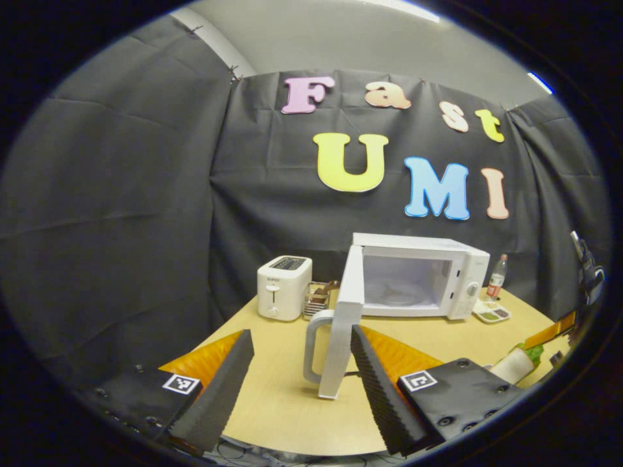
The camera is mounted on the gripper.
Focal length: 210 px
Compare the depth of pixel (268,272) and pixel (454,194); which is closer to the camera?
pixel (268,272)

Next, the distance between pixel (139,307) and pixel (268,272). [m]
0.547

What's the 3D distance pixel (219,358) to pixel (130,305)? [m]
0.753

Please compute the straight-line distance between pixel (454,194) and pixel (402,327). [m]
0.787

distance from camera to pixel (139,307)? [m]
0.528

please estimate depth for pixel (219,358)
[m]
0.089

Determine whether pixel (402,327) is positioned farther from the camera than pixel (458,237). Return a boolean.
false

